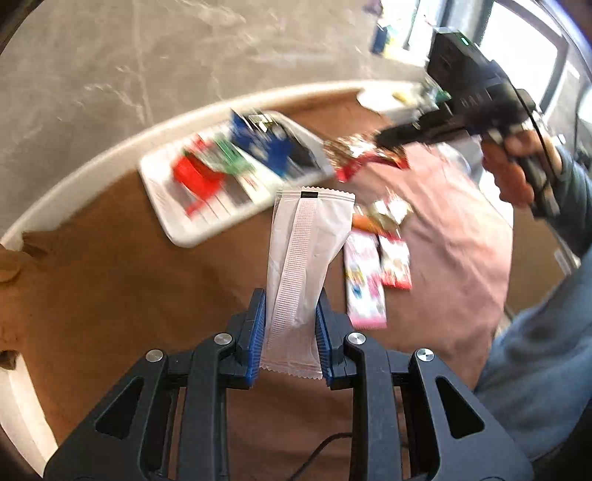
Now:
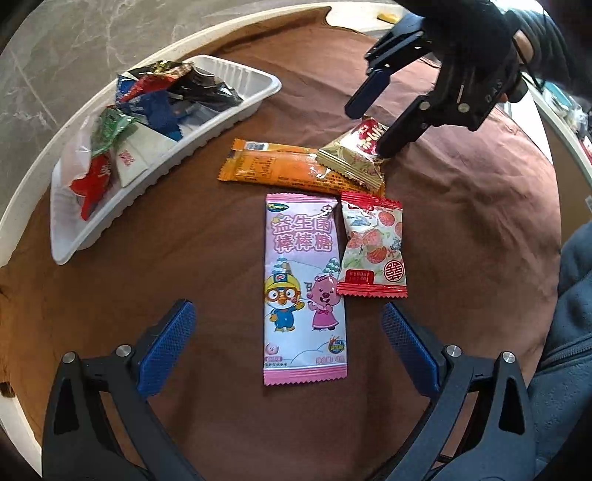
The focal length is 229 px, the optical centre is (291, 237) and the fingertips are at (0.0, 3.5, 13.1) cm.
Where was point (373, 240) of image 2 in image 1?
[393, 264]
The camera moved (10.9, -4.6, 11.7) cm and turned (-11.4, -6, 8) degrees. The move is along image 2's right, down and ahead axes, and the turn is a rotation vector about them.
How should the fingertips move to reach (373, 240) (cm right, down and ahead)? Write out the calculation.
Match in image 1: (393, 264)
Lens distortion: too large to triangulate
Depth ≈ 13.8 cm
Right of the camera ≈ 5.2 cm
Down from the camera ≈ 0.2 cm
From the fingertips = (right, down, depth) − fingertips = (5.2, 0.2, 13.8) − (0.0, 3.5, 13.1) = (5.2, -3.3, 0.7) cm
Would closing now pinch that exact spot? no
